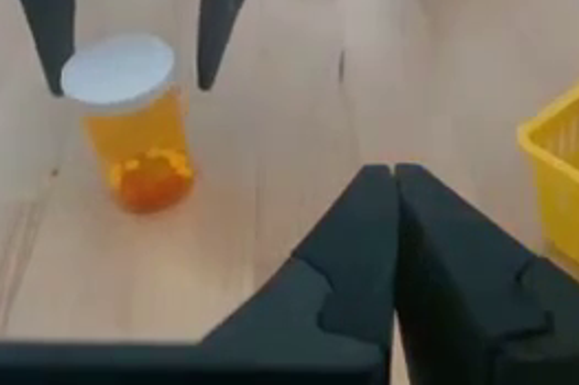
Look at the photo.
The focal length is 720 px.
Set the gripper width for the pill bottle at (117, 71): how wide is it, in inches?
1.5

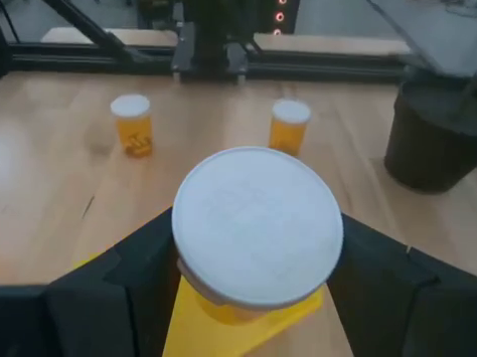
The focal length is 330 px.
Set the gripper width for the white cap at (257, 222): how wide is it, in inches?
1.8

